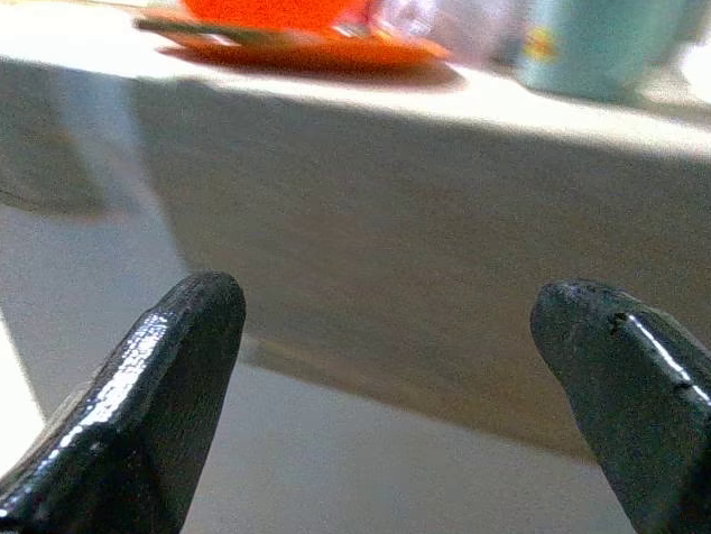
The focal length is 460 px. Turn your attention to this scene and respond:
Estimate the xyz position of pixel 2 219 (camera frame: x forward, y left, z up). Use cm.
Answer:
(32.7, 25.6, 3.5)

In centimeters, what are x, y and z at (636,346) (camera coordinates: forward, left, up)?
(7.1, -4.4, -1.3)

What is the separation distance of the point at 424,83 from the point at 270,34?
96 millimetres

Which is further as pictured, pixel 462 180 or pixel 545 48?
pixel 545 48

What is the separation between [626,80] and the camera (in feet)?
0.863

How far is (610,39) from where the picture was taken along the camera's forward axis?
0.259 m

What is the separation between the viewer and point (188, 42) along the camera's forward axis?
0.270 metres

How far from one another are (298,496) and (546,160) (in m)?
0.350

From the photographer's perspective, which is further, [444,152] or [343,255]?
[343,255]

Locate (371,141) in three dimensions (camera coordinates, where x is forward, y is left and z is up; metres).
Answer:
(0.213, -0.008, 0.059)

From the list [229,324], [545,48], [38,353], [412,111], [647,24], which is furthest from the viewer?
[38,353]

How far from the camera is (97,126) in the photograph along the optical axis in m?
0.254

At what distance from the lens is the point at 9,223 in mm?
327

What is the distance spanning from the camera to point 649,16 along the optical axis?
246mm

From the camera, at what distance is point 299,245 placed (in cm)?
25.8

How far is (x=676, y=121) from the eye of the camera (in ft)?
0.776

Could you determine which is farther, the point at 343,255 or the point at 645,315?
the point at 343,255

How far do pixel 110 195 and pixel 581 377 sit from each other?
29.0 centimetres

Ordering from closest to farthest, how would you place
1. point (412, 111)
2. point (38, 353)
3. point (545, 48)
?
1. point (412, 111)
2. point (545, 48)
3. point (38, 353)

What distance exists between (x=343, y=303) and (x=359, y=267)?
0.031m

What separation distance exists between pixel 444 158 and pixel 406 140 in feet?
0.064

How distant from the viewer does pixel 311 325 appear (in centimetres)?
29.5

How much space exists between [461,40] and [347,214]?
0.898ft
